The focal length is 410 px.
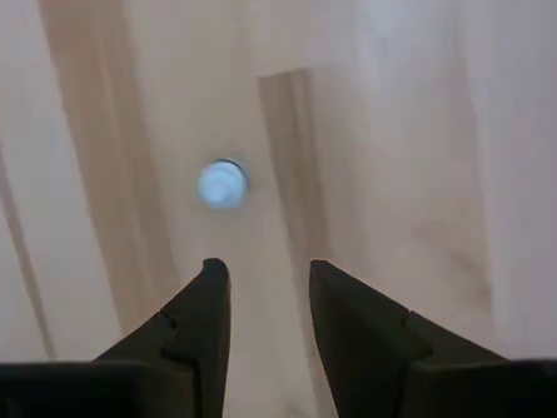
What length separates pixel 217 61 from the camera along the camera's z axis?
17.6cm

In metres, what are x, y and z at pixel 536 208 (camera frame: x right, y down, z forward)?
(0.112, 0.000, 0.192)

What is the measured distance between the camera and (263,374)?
8.10 inches

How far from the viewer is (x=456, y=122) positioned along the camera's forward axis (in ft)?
0.603

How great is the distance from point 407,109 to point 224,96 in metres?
0.080

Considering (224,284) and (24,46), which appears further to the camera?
(24,46)

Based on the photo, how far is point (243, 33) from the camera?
0.571 ft

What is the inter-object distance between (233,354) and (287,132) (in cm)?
11.3

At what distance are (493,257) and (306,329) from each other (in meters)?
0.092

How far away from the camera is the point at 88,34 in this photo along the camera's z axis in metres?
0.173

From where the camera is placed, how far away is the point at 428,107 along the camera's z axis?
0.598 feet

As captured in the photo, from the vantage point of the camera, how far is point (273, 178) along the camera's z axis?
18.7 centimetres

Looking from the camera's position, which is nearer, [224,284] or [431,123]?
[224,284]

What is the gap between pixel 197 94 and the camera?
179mm

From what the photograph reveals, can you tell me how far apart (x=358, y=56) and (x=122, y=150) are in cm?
11.3

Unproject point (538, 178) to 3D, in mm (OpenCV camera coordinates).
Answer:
(112, -13, 189)

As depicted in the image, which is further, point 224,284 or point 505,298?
point 505,298

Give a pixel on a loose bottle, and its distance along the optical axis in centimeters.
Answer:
(223, 185), 14.8 centimeters
